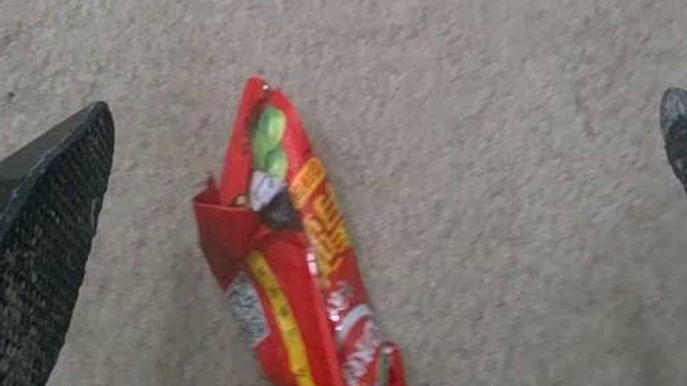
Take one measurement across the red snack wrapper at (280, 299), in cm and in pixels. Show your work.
Real size ≈ 3.0 cm
Edges: (239, 317), (358, 268)
Apparent size = sqrt((358 - 239)^2 + (317 - 268)^2) = 129 px
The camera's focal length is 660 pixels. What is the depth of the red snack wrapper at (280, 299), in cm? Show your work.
Depth = focal length * real size / apparent size = 660 * 3.0 / 129 = 15.3 cm
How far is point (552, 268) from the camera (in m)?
0.180
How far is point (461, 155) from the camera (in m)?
0.190
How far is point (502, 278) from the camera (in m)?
0.177
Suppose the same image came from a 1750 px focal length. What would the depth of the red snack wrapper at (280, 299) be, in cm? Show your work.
Depth = focal length * real size / apparent size = 1750 * 3.0 / 129 = 40.7 cm
